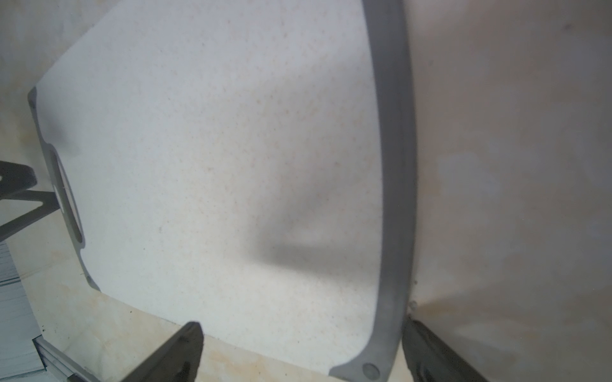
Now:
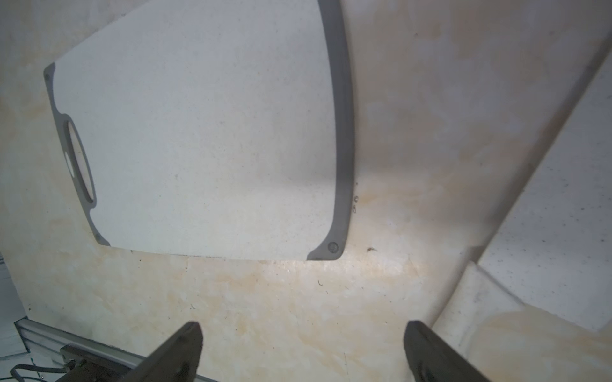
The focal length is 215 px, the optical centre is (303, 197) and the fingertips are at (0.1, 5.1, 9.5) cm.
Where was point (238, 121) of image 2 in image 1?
[231, 170]
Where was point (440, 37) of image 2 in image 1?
out of view
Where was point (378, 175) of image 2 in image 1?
[454, 276]
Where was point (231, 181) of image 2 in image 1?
[224, 247]
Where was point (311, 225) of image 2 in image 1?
[336, 330]
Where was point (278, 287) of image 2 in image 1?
out of view
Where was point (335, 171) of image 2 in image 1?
[380, 262]
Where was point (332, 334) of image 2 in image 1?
out of view
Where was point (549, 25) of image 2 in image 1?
out of view
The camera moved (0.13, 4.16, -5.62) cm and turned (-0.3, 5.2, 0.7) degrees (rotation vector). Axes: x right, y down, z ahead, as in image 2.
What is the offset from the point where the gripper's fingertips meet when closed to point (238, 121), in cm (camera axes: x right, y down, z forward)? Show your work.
Match in image 1: (231, 170)
Lens distortion: small, but non-square pixels can throw off triangulation
Depth ≈ 16.8 cm
Right of the camera ≈ -5.1 cm
Down from the camera ≈ -5.5 cm
Offset = (right, down, depth) - fingertips = (-5.1, -5.5, 16.8) - (0.1, 5.1, 9.5) = (-5.2, -10.6, 7.3) cm
If I closed now, would that point be between the fingertips? no
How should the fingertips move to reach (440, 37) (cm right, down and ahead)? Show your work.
Match in image 1: out of view, so can't triangulate
Depth ≈ 11.5 cm
Right of the camera ≈ 7.3 cm
Down from the camera ≈ -8.0 cm
Offset = (right, down, depth) - fingertips = (7.3, -8.0, 11.5) - (0.1, 5.1, 9.5) = (7.2, -13.1, 2.0) cm
If I closed now, would that point be between the fingertips? no
